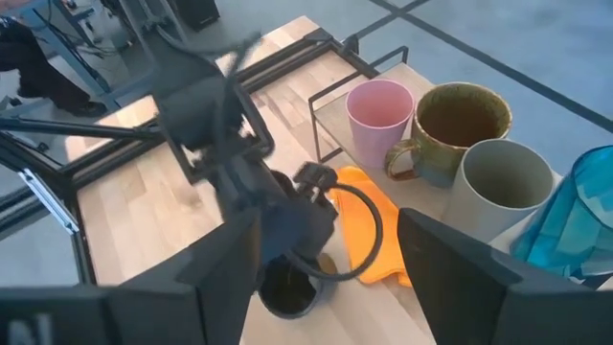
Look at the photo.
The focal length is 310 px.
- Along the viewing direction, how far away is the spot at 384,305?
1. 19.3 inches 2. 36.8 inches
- 1
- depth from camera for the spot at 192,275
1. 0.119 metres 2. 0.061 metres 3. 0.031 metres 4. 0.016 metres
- 2
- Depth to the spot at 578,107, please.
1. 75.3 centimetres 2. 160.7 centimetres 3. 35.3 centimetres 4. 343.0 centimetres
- 2
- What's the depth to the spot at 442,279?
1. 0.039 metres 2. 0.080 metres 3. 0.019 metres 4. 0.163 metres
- 2
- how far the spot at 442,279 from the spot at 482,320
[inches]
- 0.6 inches
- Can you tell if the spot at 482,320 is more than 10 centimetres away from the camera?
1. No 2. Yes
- 1
